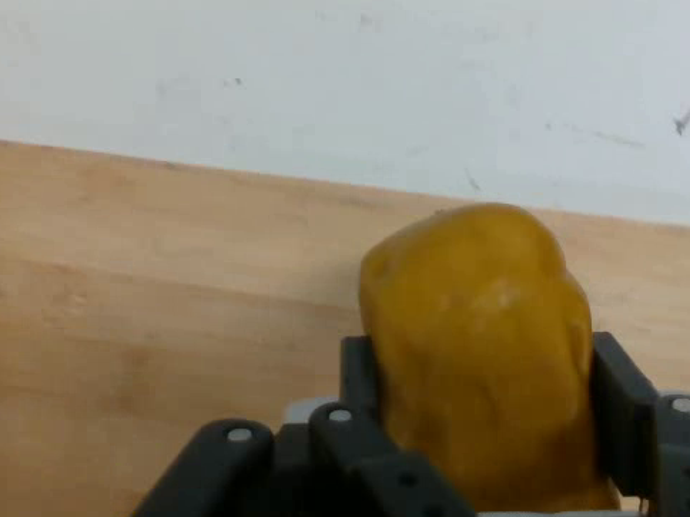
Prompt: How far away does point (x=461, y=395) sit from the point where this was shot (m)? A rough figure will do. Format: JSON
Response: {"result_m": 0.17}

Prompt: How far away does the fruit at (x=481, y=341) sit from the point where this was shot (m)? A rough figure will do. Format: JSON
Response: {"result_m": 0.17}

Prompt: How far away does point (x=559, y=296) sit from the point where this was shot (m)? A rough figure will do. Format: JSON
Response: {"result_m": 0.18}

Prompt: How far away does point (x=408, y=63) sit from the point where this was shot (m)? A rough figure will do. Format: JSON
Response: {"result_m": 0.34}

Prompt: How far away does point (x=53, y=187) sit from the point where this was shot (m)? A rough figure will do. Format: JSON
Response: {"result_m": 0.34}

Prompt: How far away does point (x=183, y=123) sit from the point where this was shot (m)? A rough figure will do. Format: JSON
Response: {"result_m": 0.35}

